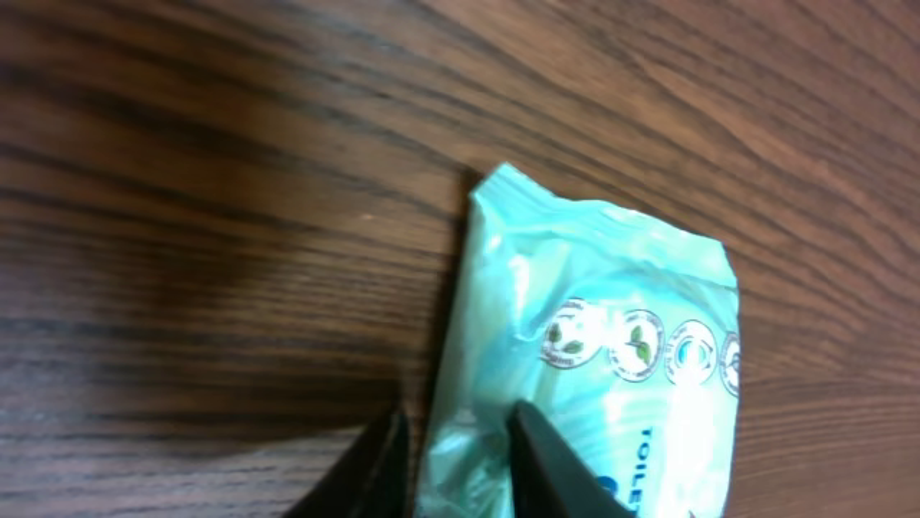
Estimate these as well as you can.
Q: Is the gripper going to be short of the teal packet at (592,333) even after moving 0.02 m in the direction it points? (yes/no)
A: no
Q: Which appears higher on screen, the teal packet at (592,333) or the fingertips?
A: the teal packet at (592,333)
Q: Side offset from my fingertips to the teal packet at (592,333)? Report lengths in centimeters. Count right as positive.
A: +2.8
